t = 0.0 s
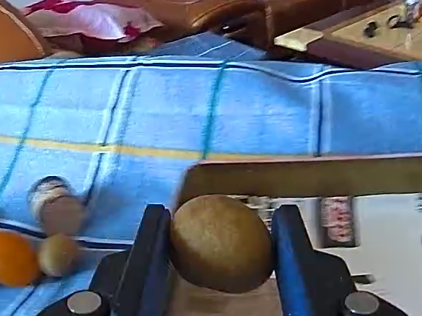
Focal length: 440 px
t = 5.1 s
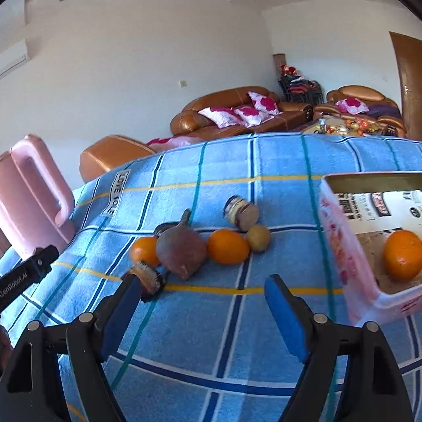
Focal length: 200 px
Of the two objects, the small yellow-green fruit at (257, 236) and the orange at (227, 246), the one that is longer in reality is the orange.
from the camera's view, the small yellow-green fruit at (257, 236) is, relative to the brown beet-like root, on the right.
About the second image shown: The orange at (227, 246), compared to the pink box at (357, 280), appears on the left side in the image.
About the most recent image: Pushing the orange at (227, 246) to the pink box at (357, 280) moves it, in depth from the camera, closer
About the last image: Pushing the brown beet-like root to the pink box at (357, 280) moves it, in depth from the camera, closer
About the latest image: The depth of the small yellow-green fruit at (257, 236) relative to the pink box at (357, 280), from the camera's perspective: farther.
